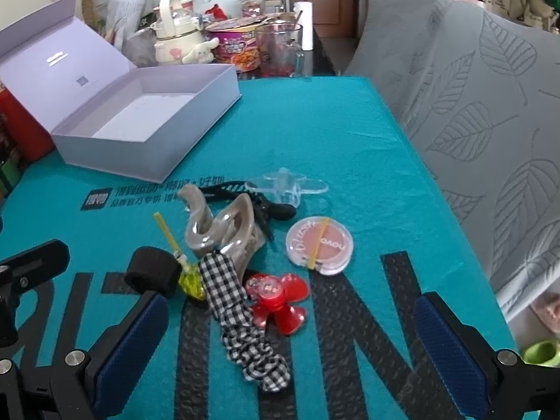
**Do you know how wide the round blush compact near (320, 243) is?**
Close to 5.5 centimetres.

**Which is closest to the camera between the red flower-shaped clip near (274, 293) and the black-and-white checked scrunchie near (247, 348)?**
Pretty sure it's the black-and-white checked scrunchie.

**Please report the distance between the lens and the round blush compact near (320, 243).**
The camera is 23.7 centimetres from the round blush compact near (320, 243).

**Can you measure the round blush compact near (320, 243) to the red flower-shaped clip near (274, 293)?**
Roughly 6.3 centimetres.

